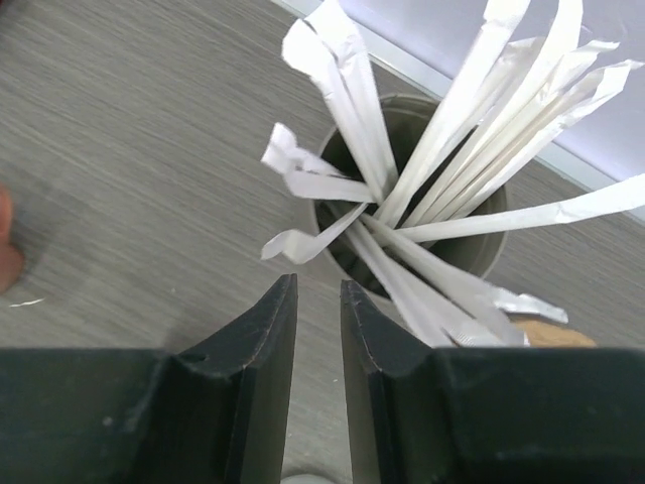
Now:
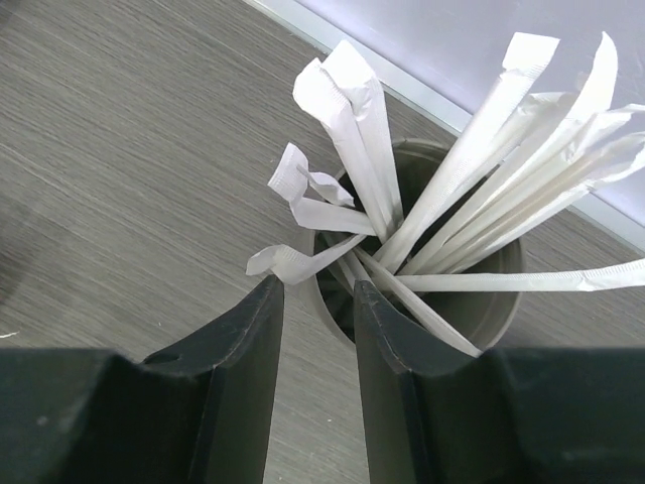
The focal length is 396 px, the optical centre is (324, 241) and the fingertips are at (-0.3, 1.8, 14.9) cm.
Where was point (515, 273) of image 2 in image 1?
[501, 212]
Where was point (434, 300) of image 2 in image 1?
[434, 245]
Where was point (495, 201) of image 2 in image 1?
[482, 149]
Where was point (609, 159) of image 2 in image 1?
[578, 97]
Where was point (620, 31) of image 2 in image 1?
out of view
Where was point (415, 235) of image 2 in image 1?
[411, 190]
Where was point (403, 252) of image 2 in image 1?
[401, 207]
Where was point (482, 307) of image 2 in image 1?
[476, 245]
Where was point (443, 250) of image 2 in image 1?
[439, 202]
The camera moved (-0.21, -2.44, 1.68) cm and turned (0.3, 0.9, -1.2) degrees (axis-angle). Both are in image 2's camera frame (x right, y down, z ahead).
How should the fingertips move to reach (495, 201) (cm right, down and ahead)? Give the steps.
In image 1: (482, 149)
Lens distortion: small
With the camera's turn undone = (482, 149) rotated by (-0.3, -0.9, 1.2) degrees = (477, 155)
Shift in y = 155 − 201 = -46 px
Pixels from centre = 155 − 241 = -86 px
Depth = (focal length × move down − pixels from centre × move ahead) ÷ shift = (396 × (-2.44) − (-86) × 1.68) ÷ (-46) = (-966.24 − (-144.48)) ÷ (-46) = -821.76 ÷ (-46) = 17.9 cm
Right of the camera = (x − centre x) × depth ÷ focal length = (495 − 324) × 17.9 ÷ 396 = 7.7 cm
Down from the camera = (y − centre y) × depth ÷ focal length = (201 − 241) × 17.9 ÷ 396 = -1.8 cm
Offset = (right, down, depth) − fingertips = (7.7, -1.8, 17.9) − (-0.3, 1.8, 14.9) = (8.0, -3.6, 3.0) cm
Between the fingers? no
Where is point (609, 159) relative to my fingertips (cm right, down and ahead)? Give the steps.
In image 1: (578, 97)
Lens distortion: small
With the camera's turn undone = (578, 97) rotated by (-0.3, -0.9, 1.2) degrees = (572, 106)
Shift in y = 106 − 159 = -53 px
Pixels from centre = 106 − 241 = -135 px
Depth = (focal length × move down − pixels from centre × move ahead) ÷ shift = (396 × (-2.44) − (-135) × 1.68) ÷ (-53) = (-966.24 − (-226.8)) ÷ (-53) = -739.44 ÷ (-53) = 14.0 cm
Right of the camera ≈ 10.3 cm
Down from the camera ≈ -2.9 cm
Offset = (right, down, depth) − fingertips = (10.3, -2.9, 14.0) − (-0.3, 1.8, 14.9) = (10.6, -4.7, -0.9) cm
Between the fingers? no
